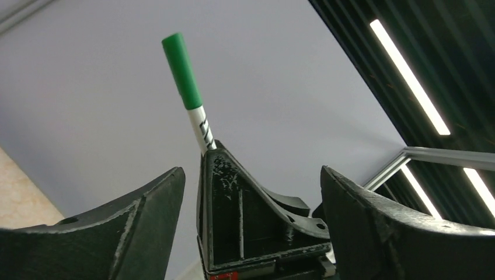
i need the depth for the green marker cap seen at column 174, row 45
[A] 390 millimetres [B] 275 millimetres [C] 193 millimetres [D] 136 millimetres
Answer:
D
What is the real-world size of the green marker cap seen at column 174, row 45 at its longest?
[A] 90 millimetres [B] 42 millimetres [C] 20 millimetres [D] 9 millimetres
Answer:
B
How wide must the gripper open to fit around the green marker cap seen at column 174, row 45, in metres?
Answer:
0.011 metres.
